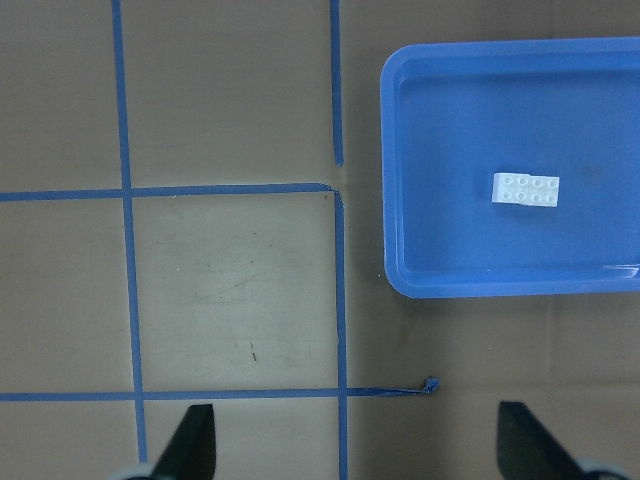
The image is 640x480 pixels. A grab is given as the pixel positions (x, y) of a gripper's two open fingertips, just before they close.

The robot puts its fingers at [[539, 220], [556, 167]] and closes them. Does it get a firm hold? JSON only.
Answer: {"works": true}

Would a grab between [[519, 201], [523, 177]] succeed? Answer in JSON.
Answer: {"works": false, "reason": "too_narrow"}

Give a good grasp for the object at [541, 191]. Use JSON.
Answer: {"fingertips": [[519, 213], [524, 165]]}

